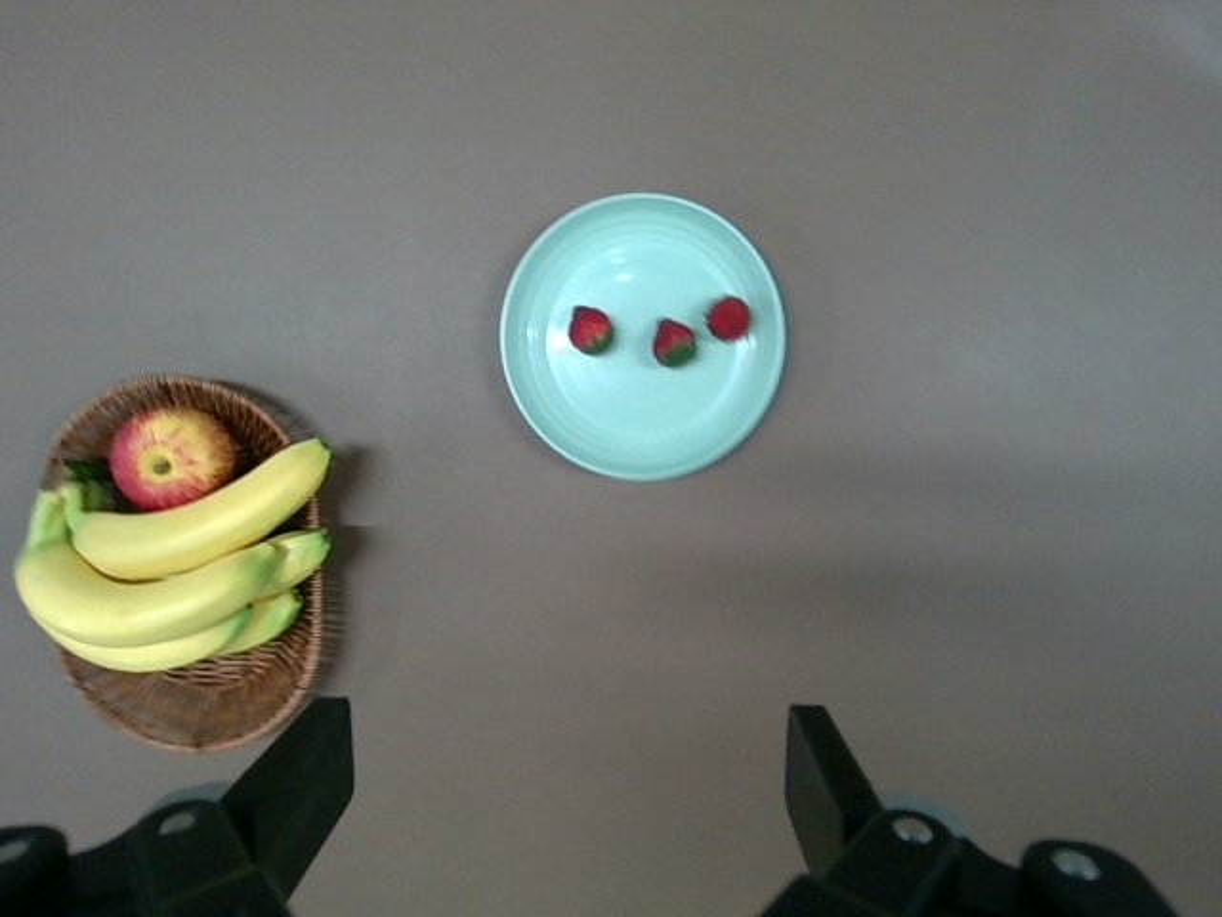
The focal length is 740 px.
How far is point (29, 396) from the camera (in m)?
0.557
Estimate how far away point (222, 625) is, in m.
0.489
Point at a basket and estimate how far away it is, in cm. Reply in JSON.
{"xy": [210, 702], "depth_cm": 56.8}
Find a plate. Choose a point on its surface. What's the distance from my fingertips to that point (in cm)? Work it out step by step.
Where the fingertips would meet: pixel (570, 746), depth ≈ 16.4 cm
Plate: pixel (638, 417), depth ≈ 54.5 cm
Forward = object depth - fingertip depth = 54.5 - 16.4 = 38.1 cm
Right of the fingertips ≈ 2.6 cm
Down from the fingertips ≈ -9.8 cm
Total distance = √(forward² + right² + down²) = √(38.1² + 2.6² + (-9.8)²) = 39.4 cm
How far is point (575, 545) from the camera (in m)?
0.561
